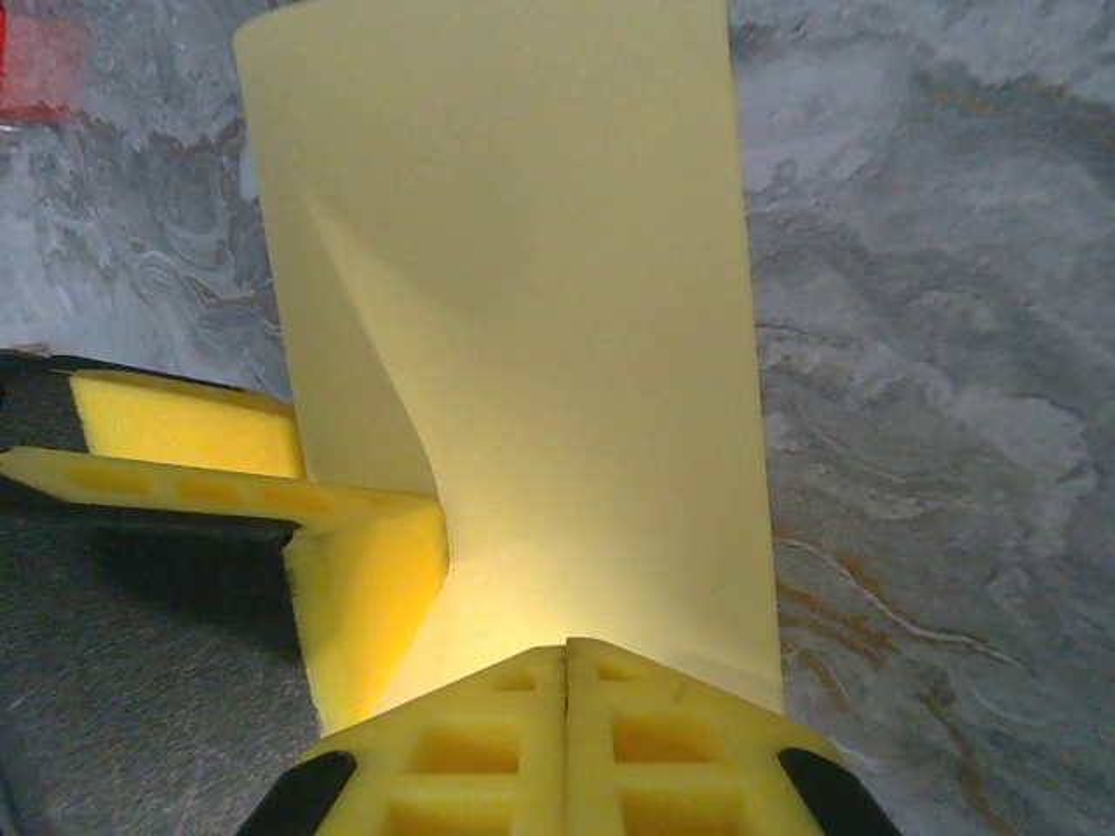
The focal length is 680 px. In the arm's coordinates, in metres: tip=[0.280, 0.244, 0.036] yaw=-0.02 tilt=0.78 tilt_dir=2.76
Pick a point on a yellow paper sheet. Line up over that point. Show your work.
Yellow paper sheet: pixel (500, 187)
Where the gripper would land: (653, 622)
Error right in the picture ≈ -0.027 m
Error up in the picture ≈ 0.068 m
Picture right, in the arm's axes = (cos(yaw), sin(yaw)) = (cos(-0.02), sin(-0.02)) = (1.000, -0.020)
Picture up, in the arm's axes = (-sin(yaw), cos(yaw)) = (0.020, 1.000)
Move = error right × picture right + error up × picture up = -0.027 × (1.000, -0.020) + 0.068 × (0.020, 1.000) = (-0.026, 0.069) m
New position = tip + move = (0.280, 0.244) + (-0.026, 0.069) = (0.254, 0.313) m
Distance to move = √((-0.026)² + 0.069²) = 0.074 m
Lined up already (within 0.02 m)? 0.074 ≥ 0.02, so no
